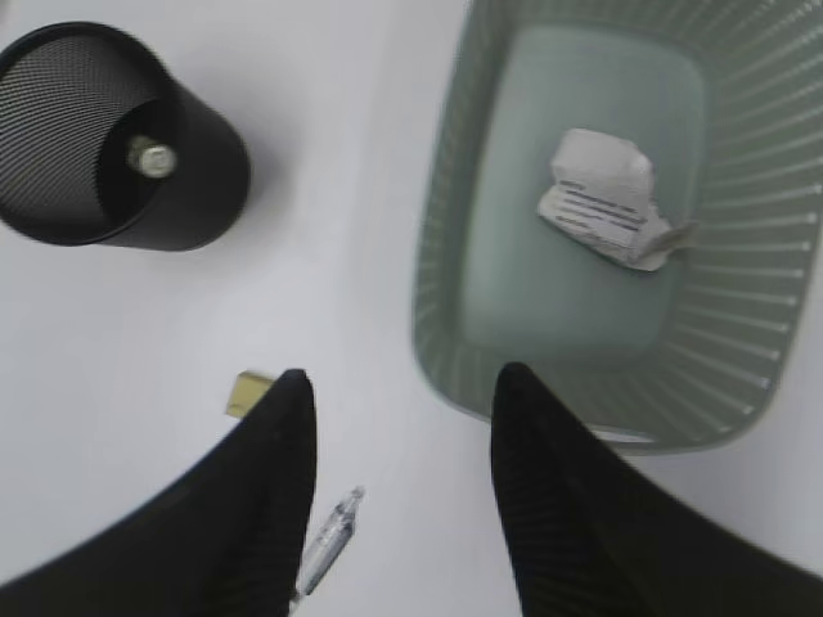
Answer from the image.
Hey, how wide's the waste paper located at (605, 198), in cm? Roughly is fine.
about 5 cm

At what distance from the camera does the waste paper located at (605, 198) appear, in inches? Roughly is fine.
about 12 in

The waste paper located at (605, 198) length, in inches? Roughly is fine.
about 3 in

